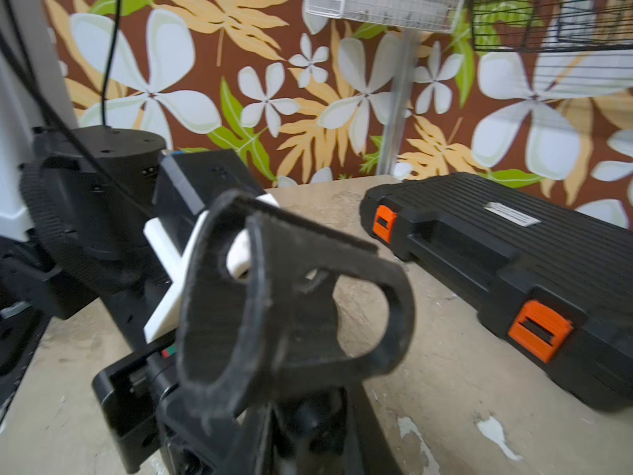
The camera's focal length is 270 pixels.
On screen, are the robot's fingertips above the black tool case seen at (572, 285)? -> No.
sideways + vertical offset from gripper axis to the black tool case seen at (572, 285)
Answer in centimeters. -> Right 26.3 cm, down 6.9 cm.
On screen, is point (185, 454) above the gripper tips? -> No.
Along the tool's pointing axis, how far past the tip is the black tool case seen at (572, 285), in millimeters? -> 154 mm.
